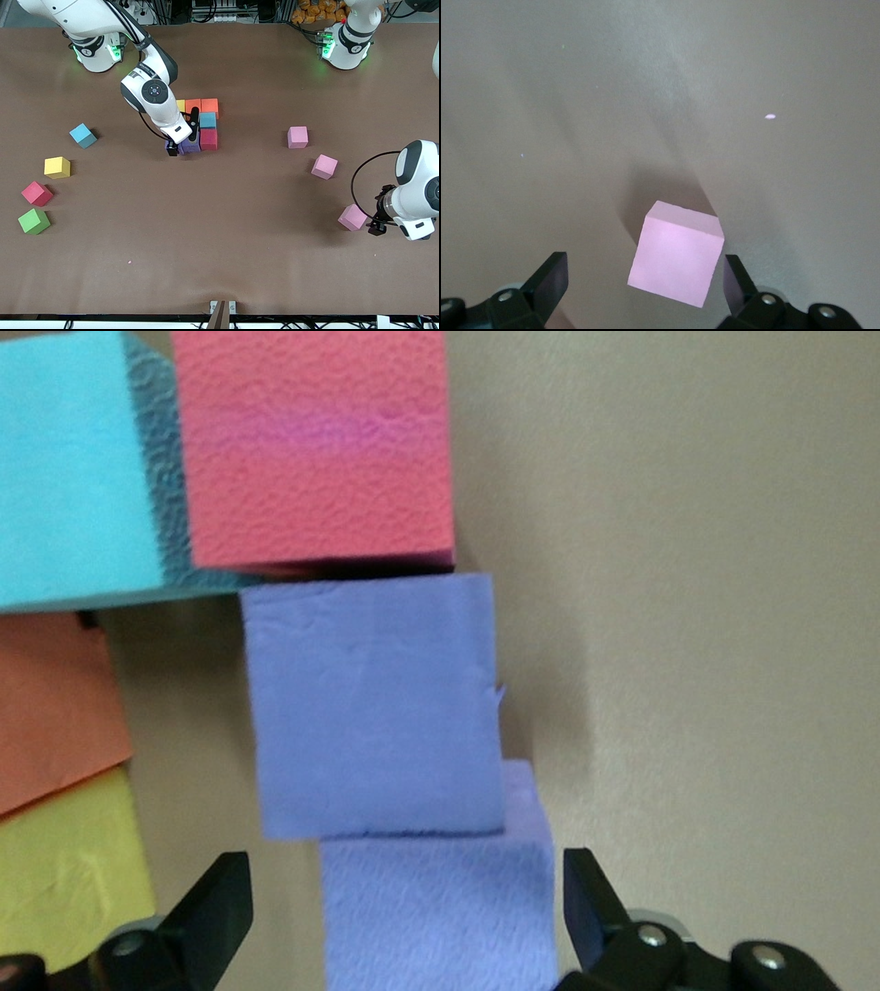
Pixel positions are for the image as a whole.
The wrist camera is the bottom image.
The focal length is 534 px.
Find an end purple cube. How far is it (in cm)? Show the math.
Pixel: (441, 909)
Edges: (322, 884), (553, 876)
Size in pixels = sqrt((553 - 322)**2 + (884 - 876)**2) = 231 px
Actual size ~ 5.4 cm
Distance = focal length * actual size / size in pixels = 534 * 5.4 / 231 = 12.5 cm
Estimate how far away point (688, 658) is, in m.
0.176
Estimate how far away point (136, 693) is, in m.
0.185
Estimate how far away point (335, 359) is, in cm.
10.9
